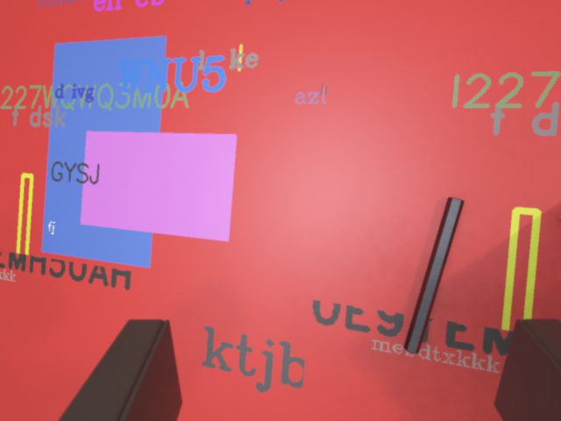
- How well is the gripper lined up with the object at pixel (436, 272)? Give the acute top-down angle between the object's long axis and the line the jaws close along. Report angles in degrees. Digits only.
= 74
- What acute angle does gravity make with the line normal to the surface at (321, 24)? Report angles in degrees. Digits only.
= 0
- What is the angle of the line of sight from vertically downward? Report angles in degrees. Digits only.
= 18
